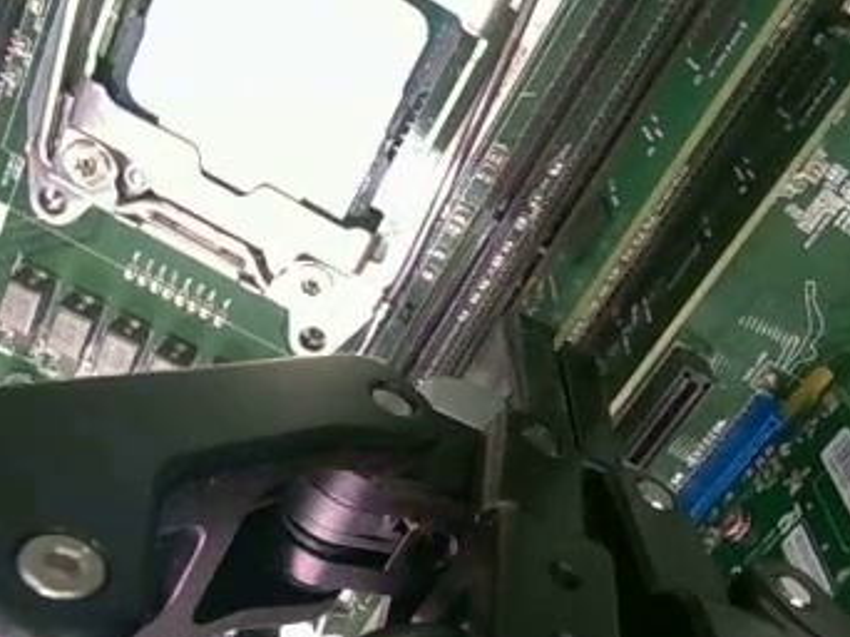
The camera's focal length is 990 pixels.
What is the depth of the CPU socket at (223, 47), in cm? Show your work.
Real span ~ 7.9 cm
Edge pixels: (57, 6), (494, 114)
Apparent span = sqrt((494 - 57)**2 + (114 - 6)**2) = 450 px
Depth = focal length * real span / apparent span = 990 * 7.9 / 450 = 17.4 cm
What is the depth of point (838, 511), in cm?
16.1
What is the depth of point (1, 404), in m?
0.087
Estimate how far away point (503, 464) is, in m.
0.122
